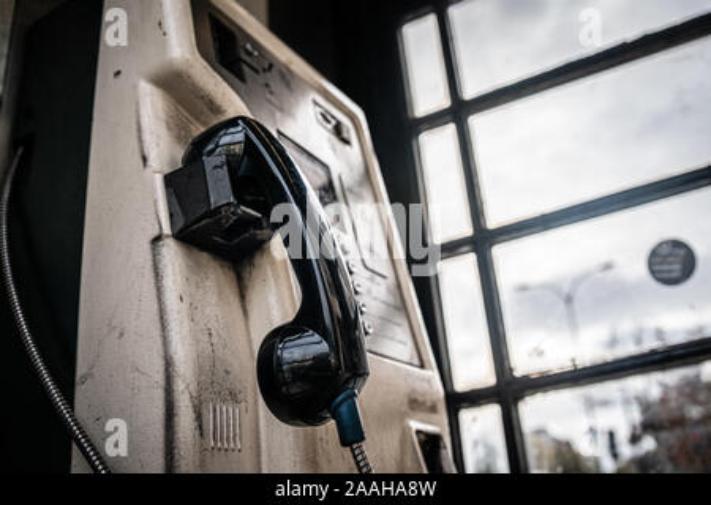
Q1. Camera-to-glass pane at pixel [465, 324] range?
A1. approximately 5.7 feet

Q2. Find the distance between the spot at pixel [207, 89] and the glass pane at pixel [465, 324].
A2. approximately 2.2 feet

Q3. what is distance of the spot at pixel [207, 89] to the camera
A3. approximately 4.0 feet

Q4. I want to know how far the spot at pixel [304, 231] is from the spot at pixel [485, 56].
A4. approximately 2.7 feet

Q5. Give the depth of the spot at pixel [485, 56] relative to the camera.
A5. approximately 6.0 feet

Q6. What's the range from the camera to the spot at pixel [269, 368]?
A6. approximately 3.5 feet

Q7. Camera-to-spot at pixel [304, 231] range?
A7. approximately 3.7 feet

